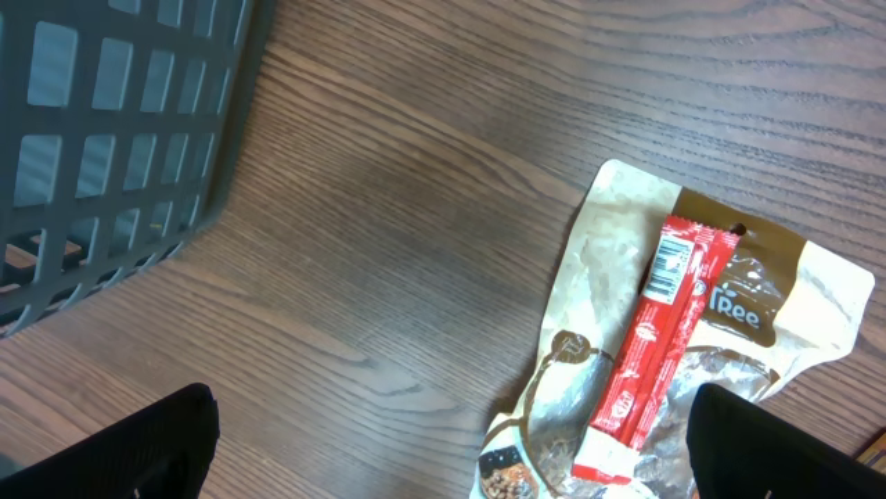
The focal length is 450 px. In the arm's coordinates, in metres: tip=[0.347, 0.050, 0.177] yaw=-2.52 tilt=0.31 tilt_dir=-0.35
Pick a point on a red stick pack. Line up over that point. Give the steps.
Red stick pack: pixel (694, 254)
Where the gripper would land: (498, 247)
Error right in the image ~ 0.096 m
Error up in the image ~ 0.009 m
Image right, in the arm's axes = (cos(yaw), sin(yaw)) = (cos(-2.52), sin(-2.52)) = (-0.813, -0.582)
Image up, in the arm's axes = (-sin(yaw), cos(yaw)) = (0.582, -0.813)
Move = error right * image right + error up * image up = 0.096 * (-0.813, -0.582) + 0.009 * (0.582, -0.813) = (-0.073, -0.063) m
Goal = tip + move = (0.347, 0.050) + (-0.073, -0.063) = (0.274, -0.013) m
Distance to move = sqrt((-0.073)**2 + (-0.063)**2) = 0.096 m
Lined up already (within 0.02 m)? 0.096 >= 0.02, so no
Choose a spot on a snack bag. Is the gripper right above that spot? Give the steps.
Snack bag: pixel (777, 326)
Where the gripper would land: (498, 247)
Error right in the image ~ 0.145 m
Error up in the image ~ -0.029 m
Image right, in the arm's axes = (cos(yaw), sin(yaw)) = (cos(-2.52), sin(-2.52)) = (-0.813, -0.582)
Image up, in the arm's axes = (-sin(yaw), cos(yaw)) = (0.582, -0.813)
Move = error right * image right + error up * image up = 0.145 * (-0.813, -0.582) + (-0.029) * (0.582, -0.813) = (-0.135, -0.061) m
Goal = tip + move = (0.347, 0.050) + (-0.135, -0.061) = (0.212, -0.011) m
Distance to move = sqrt((-0.135)**2 + (-0.061)**2) = 0.148 m
Lined up (within 0.02 m)? 0.148 >= 0.02, so no
